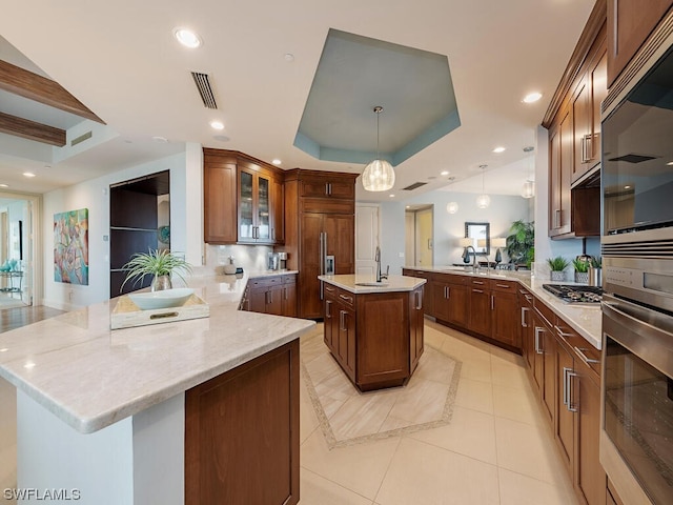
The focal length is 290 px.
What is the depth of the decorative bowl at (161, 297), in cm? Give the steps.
Edges: (131, 300), (193, 293)
Real span ~ 29.3 cm
Span in the image = sqrt((193 - 131)**2 + (300 - 293)**2) = 62 px
Depth = focal length * real span / span in the image = 290 * 29.3 / 62 = 137.0 cm
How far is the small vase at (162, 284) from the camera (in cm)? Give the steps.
Edges: (150, 285), (172, 285)
Real span ~ 11.8 cm
Span in the image = 172 - 150 = 22 px
Depth = focal length * real span / span in the image = 290 * 11.8 / 22 = 155.5 cm
